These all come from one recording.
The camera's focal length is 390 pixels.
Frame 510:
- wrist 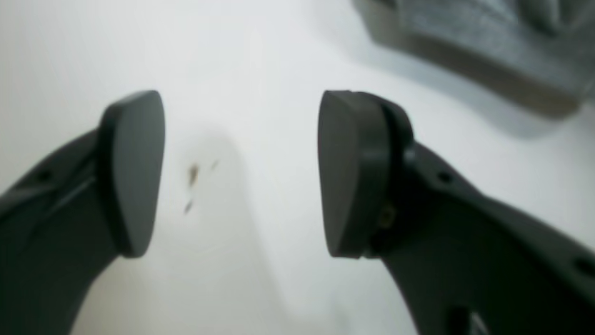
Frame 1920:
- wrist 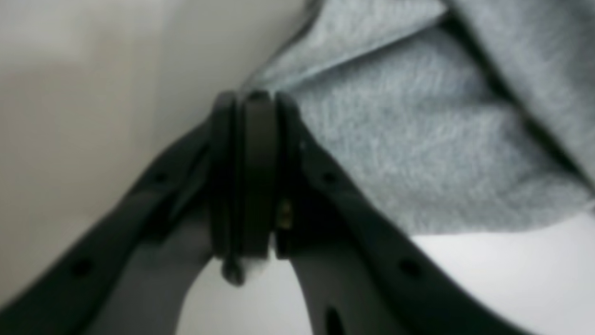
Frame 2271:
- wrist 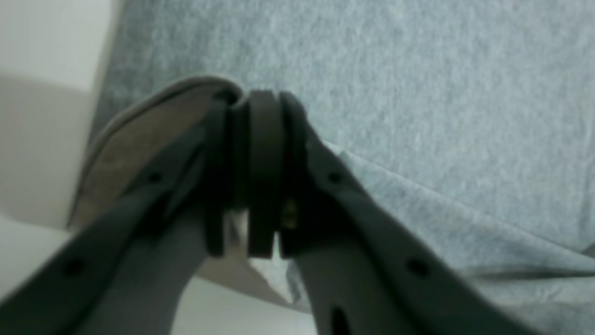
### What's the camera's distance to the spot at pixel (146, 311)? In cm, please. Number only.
7.4

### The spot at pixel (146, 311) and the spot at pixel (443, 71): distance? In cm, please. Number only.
25.6

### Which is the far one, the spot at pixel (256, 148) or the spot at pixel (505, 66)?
spot at pixel (505, 66)

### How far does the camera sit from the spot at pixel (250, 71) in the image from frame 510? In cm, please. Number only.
20.6

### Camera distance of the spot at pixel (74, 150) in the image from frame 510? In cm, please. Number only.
8.3

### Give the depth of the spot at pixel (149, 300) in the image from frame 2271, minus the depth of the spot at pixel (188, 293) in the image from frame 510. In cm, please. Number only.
-8.0

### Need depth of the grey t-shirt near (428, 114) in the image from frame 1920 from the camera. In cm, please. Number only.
16.3

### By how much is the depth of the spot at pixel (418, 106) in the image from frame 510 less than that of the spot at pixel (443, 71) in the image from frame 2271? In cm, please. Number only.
7.1

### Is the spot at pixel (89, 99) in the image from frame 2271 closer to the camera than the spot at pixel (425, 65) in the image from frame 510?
Yes

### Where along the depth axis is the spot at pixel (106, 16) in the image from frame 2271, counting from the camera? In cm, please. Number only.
18.9

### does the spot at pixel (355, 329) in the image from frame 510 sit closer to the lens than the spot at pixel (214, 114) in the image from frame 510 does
Yes

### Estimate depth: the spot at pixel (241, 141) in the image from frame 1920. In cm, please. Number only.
9.6

